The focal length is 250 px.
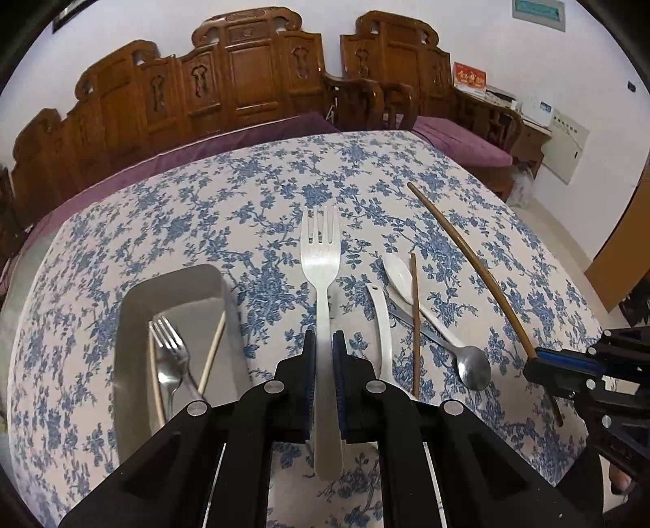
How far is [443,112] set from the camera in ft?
3.755

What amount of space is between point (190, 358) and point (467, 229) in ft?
1.342

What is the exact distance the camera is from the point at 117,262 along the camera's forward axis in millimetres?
303

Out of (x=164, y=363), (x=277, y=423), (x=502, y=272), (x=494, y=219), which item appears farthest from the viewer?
(x=494, y=219)

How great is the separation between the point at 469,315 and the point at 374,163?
0.356m

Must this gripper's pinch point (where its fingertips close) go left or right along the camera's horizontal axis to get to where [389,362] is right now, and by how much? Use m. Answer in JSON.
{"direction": "right", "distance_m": 0.057}

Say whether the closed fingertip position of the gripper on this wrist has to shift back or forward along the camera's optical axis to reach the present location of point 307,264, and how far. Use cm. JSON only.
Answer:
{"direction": "forward", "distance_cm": 2.7}

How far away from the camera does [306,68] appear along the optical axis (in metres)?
0.890

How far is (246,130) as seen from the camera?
924mm

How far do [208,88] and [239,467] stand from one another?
1310 millimetres

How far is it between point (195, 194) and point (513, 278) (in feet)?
1.794

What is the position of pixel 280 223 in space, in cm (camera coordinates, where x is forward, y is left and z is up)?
(34.2, 6.1, 7.4)

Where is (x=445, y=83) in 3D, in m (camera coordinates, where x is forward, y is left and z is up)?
(1.035, -0.730, 1.160)

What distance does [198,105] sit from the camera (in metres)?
0.854

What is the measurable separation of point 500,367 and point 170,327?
351mm

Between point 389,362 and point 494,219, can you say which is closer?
point 389,362

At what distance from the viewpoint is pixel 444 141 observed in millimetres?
791

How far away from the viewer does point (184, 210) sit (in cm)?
37.6

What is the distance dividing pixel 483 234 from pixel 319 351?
0.343 m

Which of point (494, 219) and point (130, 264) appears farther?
point (494, 219)

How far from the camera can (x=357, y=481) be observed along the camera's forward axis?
151mm

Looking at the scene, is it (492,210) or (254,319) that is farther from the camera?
(492,210)

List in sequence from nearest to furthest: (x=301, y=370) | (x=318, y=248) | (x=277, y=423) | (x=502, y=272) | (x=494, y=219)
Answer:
(x=277, y=423) < (x=301, y=370) < (x=318, y=248) < (x=502, y=272) < (x=494, y=219)

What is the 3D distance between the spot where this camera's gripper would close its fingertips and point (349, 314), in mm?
124

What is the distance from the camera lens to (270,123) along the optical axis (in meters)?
0.966

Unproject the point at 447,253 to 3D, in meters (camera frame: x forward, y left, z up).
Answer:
(0.306, -0.164, 0.031)

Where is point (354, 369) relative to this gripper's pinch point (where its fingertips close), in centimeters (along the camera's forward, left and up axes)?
(-4.2, -1.1, 0.0)
